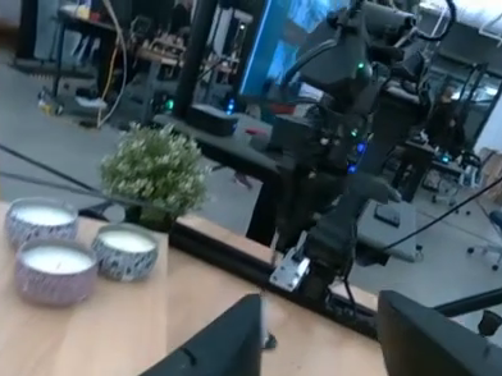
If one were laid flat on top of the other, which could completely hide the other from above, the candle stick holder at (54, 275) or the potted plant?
The potted plant.
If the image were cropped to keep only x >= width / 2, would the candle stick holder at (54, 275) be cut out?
Yes.
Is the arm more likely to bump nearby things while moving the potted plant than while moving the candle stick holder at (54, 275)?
Yes.
